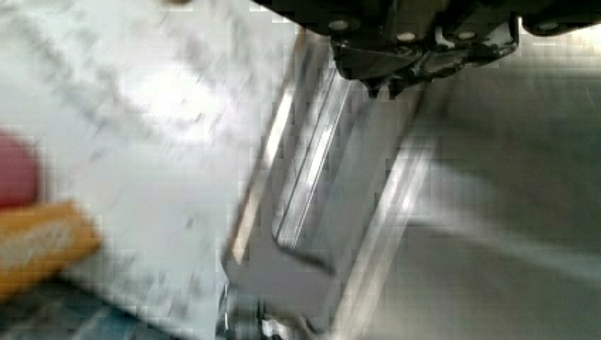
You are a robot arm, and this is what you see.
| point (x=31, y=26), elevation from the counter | 0.0 cm |
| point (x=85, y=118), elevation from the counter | 0.0 cm |
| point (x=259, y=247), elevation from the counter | 20.2 cm |
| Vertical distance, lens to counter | 41.4 cm |
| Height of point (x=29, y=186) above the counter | 2.0 cm |
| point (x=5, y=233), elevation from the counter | 10.2 cm |
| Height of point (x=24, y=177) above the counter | 2.3 cm |
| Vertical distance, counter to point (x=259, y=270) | 20.2 cm |
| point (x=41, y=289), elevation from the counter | 1.6 cm |
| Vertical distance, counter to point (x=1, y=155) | 3.8 cm |
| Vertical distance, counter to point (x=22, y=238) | 9.0 cm |
